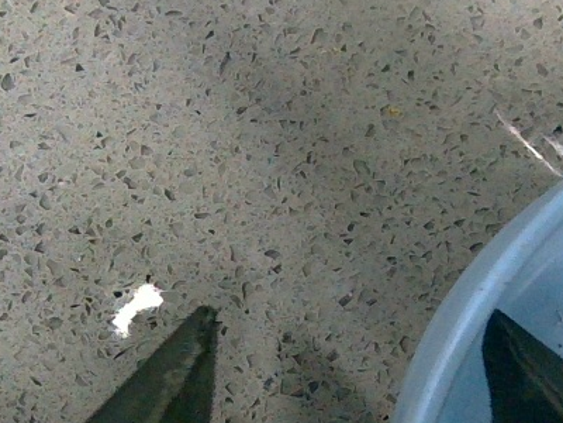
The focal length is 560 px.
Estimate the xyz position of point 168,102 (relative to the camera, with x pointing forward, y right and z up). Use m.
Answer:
(0.121, -0.024, 0.023)

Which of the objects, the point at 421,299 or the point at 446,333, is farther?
the point at 421,299

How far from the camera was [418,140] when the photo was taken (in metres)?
0.124

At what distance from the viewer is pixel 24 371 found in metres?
0.116

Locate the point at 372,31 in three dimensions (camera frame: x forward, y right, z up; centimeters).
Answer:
(12.5, 2.0, 4.0)

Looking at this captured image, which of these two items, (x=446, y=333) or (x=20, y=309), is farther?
(x=20, y=309)

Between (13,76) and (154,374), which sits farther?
(13,76)

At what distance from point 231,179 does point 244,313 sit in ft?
0.094

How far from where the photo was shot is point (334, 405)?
0.119m

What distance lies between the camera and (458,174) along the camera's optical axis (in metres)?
0.124

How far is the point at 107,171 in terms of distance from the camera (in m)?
0.120

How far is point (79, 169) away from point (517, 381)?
93 millimetres

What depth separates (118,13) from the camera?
4.81 inches

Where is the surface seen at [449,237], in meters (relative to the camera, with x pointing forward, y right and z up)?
(0.122, 0.037, -0.006)

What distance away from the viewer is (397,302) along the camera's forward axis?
12.1 cm

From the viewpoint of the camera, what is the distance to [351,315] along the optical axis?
12.0 centimetres

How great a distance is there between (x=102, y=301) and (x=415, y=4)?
0.094 m

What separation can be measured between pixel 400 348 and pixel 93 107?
0.274ft

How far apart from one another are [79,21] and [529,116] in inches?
3.98

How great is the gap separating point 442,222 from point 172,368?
0.069m

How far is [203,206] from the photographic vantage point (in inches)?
4.72
